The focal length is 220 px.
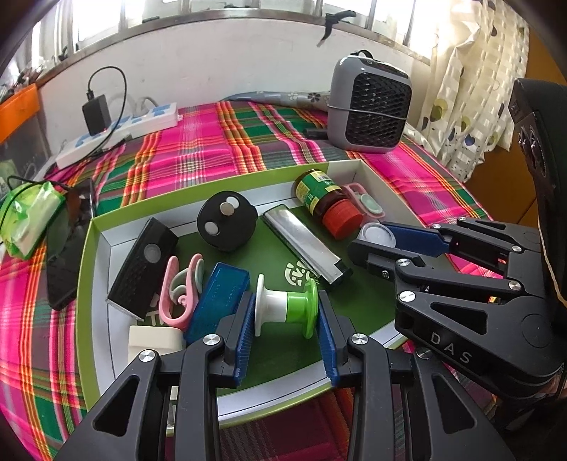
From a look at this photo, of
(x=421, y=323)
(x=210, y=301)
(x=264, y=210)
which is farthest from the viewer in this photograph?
(x=264, y=210)

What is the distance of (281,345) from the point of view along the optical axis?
11.6 cm

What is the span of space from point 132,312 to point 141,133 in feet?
1.011

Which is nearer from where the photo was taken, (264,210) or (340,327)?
(340,327)

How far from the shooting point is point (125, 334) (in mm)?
104

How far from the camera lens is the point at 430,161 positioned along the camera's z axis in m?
0.301

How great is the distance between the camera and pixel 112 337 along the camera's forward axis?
10.1cm

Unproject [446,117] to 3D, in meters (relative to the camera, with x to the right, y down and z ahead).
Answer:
(0.404, -0.306, 0.361)

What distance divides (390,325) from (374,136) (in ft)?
0.740

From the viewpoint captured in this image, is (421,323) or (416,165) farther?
(416,165)

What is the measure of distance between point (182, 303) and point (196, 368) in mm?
57

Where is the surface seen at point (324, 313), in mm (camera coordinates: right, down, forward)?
(19, 34, 97)

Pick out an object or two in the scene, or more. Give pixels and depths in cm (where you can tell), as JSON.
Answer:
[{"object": "patterned curtain", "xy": [471, 92]}, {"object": "green-and-white spool", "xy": [286, 309], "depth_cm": 10.2}, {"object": "dark phone", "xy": [66, 262]}]

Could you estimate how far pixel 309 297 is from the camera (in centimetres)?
10.5

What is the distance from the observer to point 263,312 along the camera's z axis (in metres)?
0.100

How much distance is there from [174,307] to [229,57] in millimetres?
453

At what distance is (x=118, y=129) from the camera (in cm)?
24.4

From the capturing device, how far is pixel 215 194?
0.149 m
